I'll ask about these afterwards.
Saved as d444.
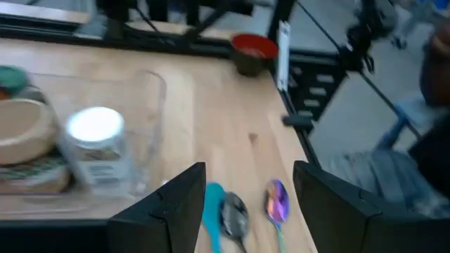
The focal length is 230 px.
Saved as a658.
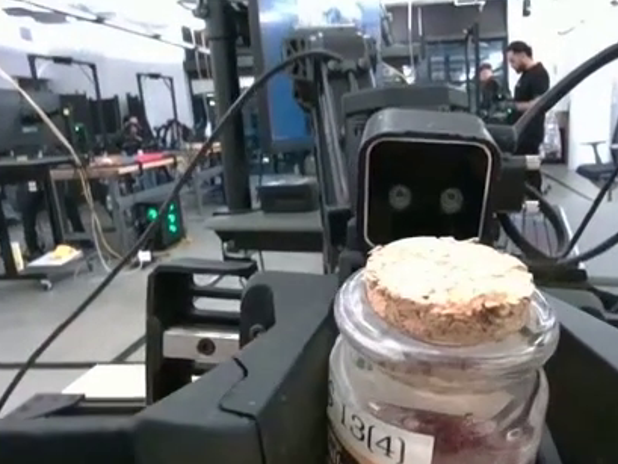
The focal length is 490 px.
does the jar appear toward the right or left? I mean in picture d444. left
